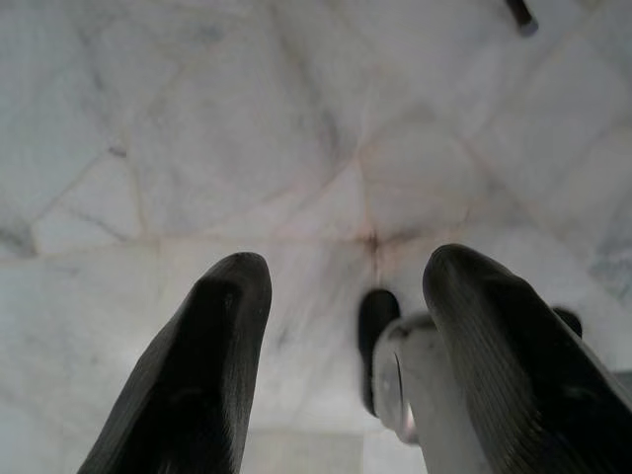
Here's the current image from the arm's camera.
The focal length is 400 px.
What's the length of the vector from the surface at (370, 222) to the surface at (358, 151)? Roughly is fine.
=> 12cm
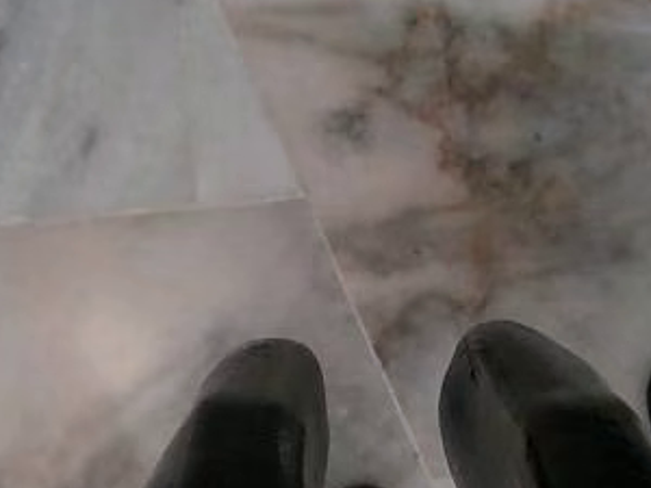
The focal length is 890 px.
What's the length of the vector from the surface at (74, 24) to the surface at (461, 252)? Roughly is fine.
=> 35cm
